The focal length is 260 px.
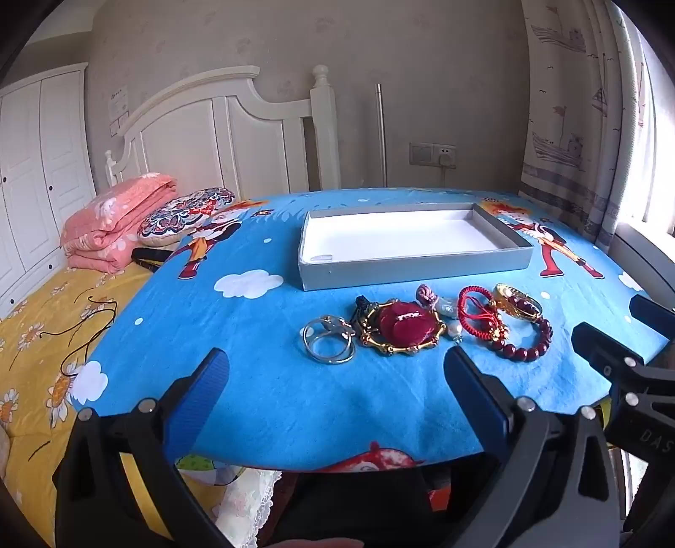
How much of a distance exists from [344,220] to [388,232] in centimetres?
7.4

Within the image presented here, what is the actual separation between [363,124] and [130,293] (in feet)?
3.19

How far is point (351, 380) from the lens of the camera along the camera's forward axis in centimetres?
18.0

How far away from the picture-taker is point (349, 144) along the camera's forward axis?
87.6 centimetres

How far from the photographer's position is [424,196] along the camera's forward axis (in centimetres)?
55.0

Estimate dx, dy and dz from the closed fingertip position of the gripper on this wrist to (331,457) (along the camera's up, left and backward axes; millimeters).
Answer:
(-74, 3, 0)

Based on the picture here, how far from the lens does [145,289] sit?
30.8cm

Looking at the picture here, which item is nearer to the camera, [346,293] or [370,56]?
[346,293]

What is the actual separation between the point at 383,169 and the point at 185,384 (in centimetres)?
87.8

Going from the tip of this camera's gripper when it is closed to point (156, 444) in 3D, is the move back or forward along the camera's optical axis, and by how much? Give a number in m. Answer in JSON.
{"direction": "back", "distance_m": 0.083}

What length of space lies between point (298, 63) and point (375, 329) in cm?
101.4

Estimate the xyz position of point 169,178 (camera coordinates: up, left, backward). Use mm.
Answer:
(482, 809, -1008)

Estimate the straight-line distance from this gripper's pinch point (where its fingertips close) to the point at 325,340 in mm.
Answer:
88

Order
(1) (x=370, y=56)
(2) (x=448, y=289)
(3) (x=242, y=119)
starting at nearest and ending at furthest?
(2) (x=448, y=289)
(1) (x=370, y=56)
(3) (x=242, y=119)

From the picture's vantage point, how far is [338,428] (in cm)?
14.7

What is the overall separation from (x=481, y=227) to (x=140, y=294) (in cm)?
54.0

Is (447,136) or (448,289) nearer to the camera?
(448,289)

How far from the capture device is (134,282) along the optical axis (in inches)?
26.75

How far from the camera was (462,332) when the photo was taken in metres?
0.20

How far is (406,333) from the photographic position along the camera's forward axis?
191mm

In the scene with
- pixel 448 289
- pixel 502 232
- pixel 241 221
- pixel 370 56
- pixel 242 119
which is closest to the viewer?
pixel 448 289

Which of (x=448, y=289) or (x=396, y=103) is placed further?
(x=396, y=103)

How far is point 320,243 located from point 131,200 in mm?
1006

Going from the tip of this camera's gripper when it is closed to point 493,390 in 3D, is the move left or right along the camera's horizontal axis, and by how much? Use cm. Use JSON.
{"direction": "right", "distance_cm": 5.4}

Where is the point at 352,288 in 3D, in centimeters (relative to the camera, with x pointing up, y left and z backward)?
(-1.1, -1.7, -27.6)

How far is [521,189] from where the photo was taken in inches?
23.84

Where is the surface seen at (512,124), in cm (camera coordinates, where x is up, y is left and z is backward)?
(56.5, -64.6, -66.8)
